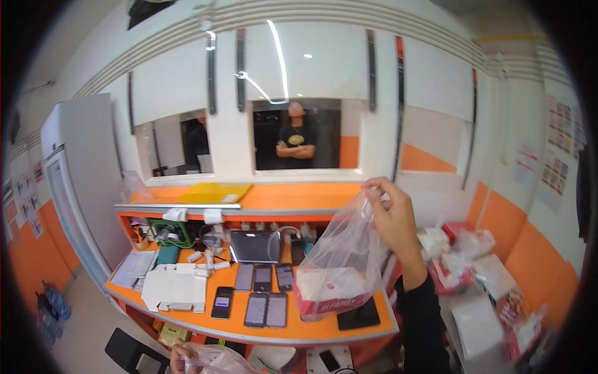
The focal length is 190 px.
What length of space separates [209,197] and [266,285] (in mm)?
472

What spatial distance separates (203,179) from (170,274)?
55.5 centimetres

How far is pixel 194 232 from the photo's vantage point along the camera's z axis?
36.76 inches

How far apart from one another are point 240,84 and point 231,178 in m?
0.491

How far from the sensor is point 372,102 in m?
0.848

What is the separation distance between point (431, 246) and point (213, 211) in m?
0.998

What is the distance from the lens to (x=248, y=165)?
0.953m

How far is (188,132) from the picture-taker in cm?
130.9

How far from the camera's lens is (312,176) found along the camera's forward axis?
37.95 inches

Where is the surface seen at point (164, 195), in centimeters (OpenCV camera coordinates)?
(-68.9, 0.9, 81.1)

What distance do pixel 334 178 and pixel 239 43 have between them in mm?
859

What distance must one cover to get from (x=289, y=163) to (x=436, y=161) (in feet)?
5.289

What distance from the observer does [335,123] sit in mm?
2454

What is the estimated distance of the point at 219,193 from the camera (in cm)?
85.6

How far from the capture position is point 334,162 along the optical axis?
265.5cm

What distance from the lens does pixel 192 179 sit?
98.9 centimetres

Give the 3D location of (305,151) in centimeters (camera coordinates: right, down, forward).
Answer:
(6.3, -43.1, 193.9)

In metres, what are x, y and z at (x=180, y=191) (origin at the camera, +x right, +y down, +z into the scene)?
(-0.614, -0.014, 0.862)
